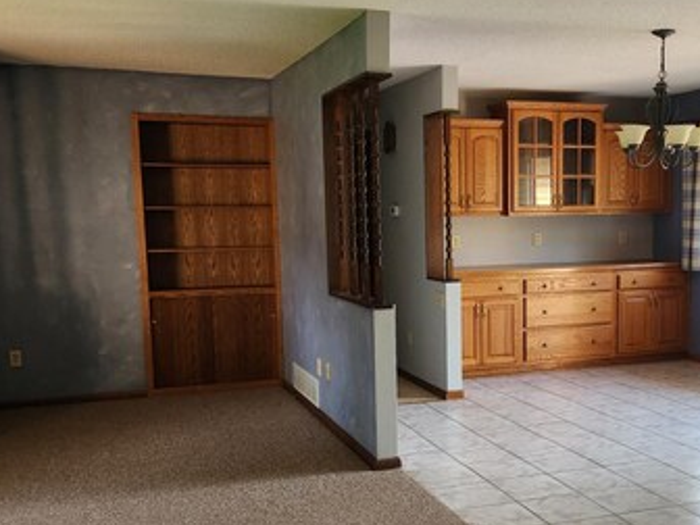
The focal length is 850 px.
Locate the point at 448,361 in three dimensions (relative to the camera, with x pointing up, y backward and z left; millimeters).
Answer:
(-754, -6379, -756)

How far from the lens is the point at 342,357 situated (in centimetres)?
515

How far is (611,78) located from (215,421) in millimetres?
4091

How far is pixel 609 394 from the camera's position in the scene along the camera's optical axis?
20.6 feet

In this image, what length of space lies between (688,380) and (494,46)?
3273 millimetres

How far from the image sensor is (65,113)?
21.1 feet

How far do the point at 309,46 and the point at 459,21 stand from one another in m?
1.13

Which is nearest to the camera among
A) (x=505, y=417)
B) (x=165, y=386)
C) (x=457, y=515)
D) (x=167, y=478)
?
(x=457, y=515)

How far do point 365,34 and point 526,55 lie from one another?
1699mm

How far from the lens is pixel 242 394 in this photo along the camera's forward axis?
21.6 ft

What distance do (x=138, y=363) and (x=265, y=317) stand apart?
1.03m

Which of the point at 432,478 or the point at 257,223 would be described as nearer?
the point at 432,478

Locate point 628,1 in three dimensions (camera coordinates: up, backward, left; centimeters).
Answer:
(127, -415, -136)

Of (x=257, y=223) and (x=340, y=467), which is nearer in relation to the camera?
(x=340, y=467)

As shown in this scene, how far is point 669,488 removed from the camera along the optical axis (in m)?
4.06

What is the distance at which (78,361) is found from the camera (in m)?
6.53

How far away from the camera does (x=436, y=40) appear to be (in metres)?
5.28

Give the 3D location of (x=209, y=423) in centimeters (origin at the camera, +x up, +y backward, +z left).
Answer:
(-108, -570, 92)

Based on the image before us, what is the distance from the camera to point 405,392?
22.1 feet

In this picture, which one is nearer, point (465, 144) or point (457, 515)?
point (457, 515)

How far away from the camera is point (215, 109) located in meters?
6.77

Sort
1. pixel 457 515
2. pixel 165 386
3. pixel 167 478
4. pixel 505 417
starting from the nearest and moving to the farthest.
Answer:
pixel 457 515 < pixel 167 478 < pixel 505 417 < pixel 165 386

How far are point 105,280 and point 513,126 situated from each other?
351 centimetres
